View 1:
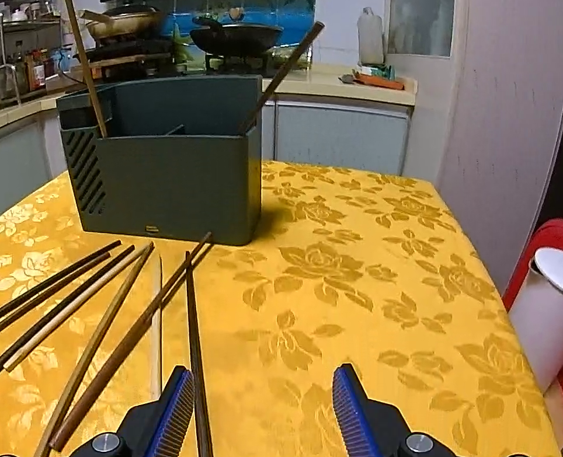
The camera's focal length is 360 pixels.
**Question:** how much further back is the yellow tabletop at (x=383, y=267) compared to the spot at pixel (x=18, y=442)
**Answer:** roughly 19.2cm

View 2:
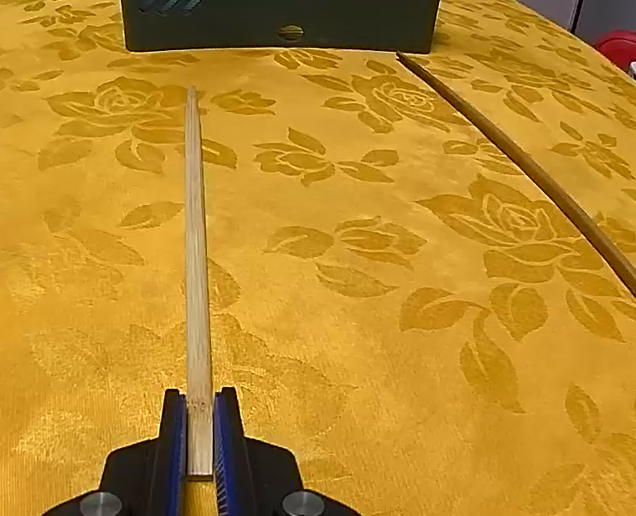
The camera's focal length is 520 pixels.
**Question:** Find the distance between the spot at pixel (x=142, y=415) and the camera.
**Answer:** roughly 12.4cm

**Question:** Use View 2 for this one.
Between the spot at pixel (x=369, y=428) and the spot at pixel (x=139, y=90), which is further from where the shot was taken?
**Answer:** the spot at pixel (x=139, y=90)

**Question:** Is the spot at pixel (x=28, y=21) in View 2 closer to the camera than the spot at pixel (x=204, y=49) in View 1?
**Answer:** yep

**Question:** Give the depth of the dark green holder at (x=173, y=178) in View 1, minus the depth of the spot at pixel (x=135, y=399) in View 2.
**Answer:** 21.0cm

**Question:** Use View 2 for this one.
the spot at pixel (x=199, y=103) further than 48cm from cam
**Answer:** nope

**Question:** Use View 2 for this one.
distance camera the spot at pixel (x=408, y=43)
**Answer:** roughly 33.8cm

